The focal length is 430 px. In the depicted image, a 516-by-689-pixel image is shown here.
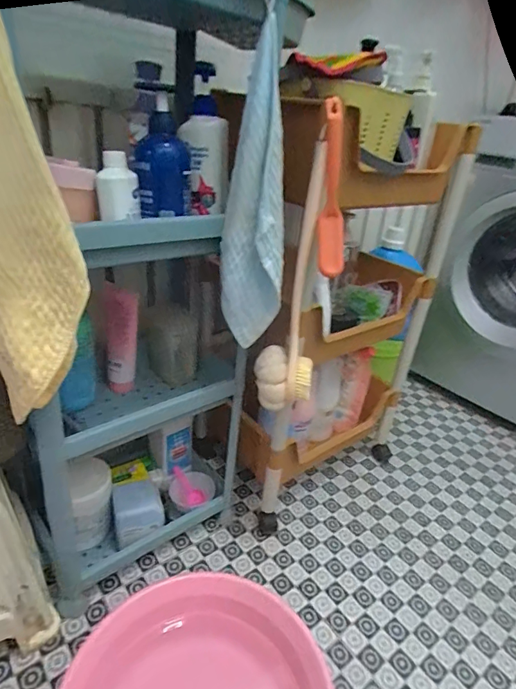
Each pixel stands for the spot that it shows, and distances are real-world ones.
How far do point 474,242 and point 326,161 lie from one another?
2.977 ft

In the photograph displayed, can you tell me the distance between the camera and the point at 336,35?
1.149 meters

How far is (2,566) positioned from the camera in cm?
62.4

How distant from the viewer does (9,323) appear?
44.2 cm

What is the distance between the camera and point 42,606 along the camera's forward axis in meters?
0.719

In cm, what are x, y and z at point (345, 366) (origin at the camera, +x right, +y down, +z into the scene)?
(22.3, 5.6, 108.9)

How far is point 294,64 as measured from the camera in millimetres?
654

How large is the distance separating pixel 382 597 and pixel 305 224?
0.715 metres

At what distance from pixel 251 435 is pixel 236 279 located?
444mm

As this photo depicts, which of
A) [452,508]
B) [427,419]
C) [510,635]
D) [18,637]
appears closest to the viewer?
[18,637]

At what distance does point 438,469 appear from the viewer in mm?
1170

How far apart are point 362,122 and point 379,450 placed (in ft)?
2.819

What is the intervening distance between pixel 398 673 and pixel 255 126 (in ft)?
2.879

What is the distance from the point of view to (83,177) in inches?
20.81

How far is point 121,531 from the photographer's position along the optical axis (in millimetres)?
817

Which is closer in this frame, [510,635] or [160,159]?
[160,159]

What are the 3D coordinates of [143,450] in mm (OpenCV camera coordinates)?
(-264, 245, 999)

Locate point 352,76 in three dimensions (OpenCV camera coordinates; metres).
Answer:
(0.149, -0.422, 0.667)

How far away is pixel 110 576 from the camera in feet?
2.637

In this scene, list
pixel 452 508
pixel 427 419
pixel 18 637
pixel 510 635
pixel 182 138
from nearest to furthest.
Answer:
pixel 182 138
pixel 18 637
pixel 510 635
pixel 452 508
pixel 427 419

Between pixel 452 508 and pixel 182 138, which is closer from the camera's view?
pixel 182 138

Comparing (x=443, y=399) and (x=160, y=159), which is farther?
(x=443, y=399)

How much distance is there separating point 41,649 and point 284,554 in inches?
17.68
